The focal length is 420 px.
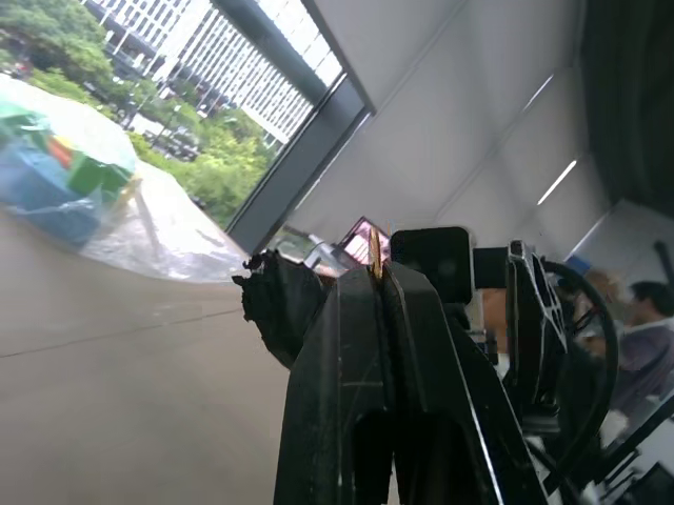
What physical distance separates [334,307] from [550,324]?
13.3 centimetres

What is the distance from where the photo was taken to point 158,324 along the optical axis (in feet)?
1.385

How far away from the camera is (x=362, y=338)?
0.067 m

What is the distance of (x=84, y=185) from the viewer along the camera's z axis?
43.0cm

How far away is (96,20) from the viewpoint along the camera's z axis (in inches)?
45.45

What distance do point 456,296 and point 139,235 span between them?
17.45 inches

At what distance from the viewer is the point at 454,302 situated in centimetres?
19.1

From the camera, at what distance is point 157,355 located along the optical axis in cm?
38.0

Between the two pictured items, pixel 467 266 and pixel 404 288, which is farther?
pixel 467 266

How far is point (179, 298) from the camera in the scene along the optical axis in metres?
0.493

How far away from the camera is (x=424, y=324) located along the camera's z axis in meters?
0.067

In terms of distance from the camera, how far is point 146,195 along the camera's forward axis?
56.0cm

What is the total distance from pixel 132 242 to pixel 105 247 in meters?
0.035

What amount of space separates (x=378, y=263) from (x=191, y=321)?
16.19 inches

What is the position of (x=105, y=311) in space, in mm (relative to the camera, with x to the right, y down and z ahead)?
(-216, 55, 383)

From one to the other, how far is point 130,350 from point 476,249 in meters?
0.306

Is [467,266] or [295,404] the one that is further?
[467,266]

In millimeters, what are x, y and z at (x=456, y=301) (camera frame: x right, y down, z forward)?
(55, 22, 191)

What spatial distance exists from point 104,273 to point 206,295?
5.25 inches

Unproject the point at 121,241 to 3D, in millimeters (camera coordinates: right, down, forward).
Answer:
(-254, -15, 485)
